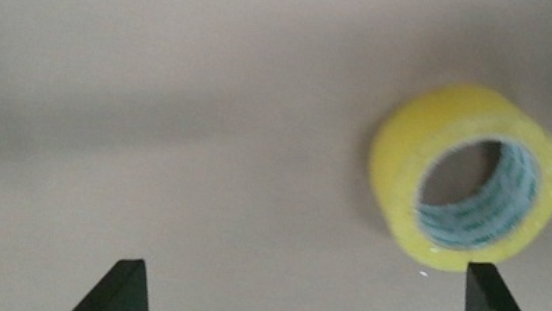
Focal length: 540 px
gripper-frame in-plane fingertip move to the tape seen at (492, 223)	4.3in right, 1.6in down
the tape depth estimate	13.7in
